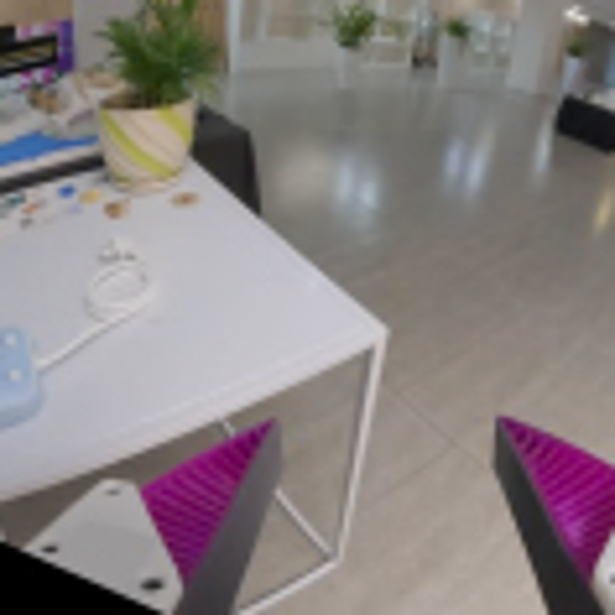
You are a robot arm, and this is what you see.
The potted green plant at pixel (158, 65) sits 601 millimetres from the camera.
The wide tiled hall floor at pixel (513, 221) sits 2506 millimetres from the camera.
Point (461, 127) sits 4133 millimetres from the camera.
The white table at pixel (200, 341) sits 458 millimetres from the camera.
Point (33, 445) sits 331 millimetres from the camera.
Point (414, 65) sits 6706 millimetres from the camera.
